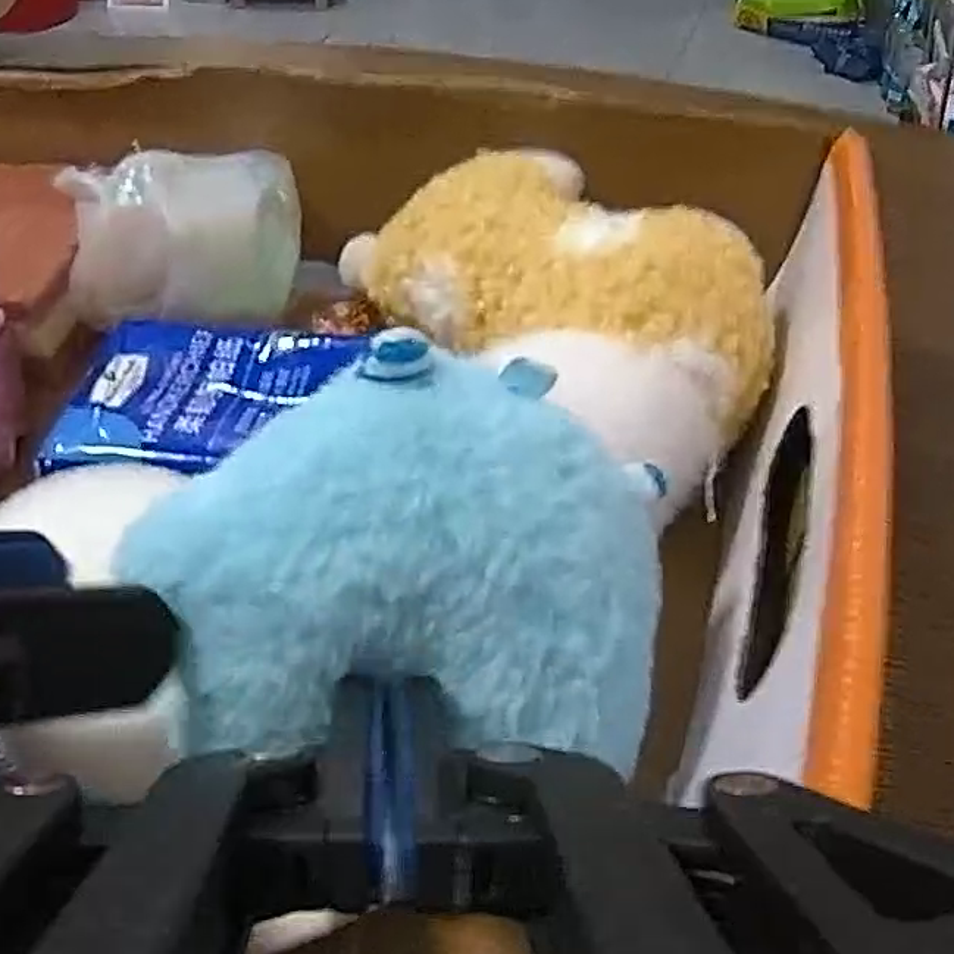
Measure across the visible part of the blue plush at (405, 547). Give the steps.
Real span ≈ 7.8 cm
Opposite edges: (127, 535), (657, 559)
Span in the image = √((657 - 127)² + (559 - 535)²) = 531 px
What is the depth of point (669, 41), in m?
2.377
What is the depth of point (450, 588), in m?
0.142
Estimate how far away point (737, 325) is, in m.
0.215
